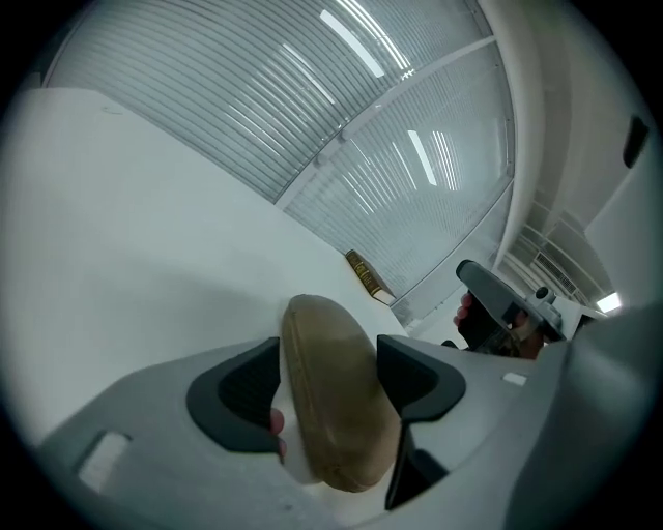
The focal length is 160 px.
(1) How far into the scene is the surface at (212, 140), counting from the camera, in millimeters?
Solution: 290 millimeters or so.
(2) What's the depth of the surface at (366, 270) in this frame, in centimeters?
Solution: 56 centimeters, roughly.
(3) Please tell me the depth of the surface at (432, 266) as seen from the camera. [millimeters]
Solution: The camera is 1076 millimeters from the surface at (432, 266).
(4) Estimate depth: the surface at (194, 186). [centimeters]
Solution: 21 centimeters from the camera.
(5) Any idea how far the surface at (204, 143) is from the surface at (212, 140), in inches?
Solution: Straight line: 1 inch.
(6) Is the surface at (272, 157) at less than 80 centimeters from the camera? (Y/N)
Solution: Y.
